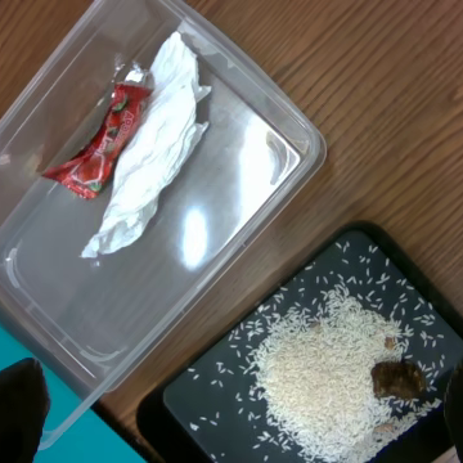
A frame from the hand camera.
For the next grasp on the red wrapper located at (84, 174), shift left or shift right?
Left

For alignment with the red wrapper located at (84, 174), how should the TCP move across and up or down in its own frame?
0.146 m left / 0.038 m down

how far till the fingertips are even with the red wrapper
~0.287 m

